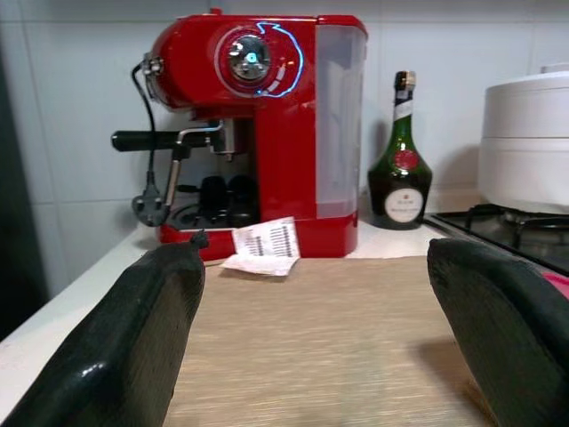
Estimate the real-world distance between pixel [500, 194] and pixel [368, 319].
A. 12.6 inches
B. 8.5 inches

A

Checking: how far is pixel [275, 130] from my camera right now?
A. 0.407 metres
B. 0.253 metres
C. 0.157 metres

A

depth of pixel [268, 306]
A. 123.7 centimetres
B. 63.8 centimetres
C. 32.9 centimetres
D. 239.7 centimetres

C

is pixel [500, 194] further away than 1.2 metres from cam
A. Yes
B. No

B

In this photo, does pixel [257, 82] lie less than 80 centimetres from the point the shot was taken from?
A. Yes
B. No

A

